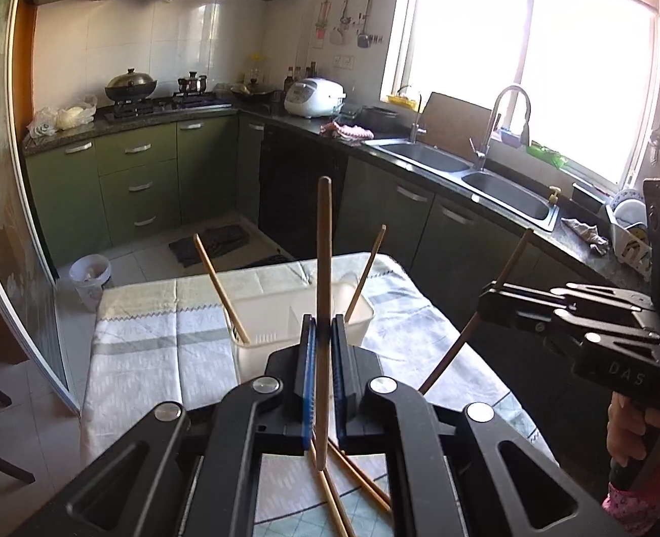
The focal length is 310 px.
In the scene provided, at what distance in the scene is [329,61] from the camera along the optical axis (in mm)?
1669

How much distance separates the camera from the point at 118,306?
0.441 meters

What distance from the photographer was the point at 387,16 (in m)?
1.300

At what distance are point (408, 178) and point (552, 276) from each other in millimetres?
586

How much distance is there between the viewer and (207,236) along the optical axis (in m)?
1.836

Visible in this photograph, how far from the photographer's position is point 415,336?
50.7 cm

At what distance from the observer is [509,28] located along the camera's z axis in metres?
0.987

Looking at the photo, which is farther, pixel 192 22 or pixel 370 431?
pixel 192 22

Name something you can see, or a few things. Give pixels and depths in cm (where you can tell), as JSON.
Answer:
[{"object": "wooden chopstick", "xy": [322, 261]}, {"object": "small white bin", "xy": [88, 274], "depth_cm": 122.0}, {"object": "sink", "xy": [501, 190], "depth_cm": 116.1}]

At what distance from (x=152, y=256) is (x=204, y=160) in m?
0.649

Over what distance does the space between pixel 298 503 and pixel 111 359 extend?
32.1 cm

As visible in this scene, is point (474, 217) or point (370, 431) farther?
point (474, 217)

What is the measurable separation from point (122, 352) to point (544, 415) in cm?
126.8

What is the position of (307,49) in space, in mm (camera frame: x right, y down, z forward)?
(-142, -1468, 1730)

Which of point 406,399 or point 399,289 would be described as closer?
point 406,399

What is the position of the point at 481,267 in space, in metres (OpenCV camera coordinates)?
(0.493, 0.002, 0.934)

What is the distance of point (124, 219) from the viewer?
57.62 inches

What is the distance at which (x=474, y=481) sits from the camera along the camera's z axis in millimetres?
54
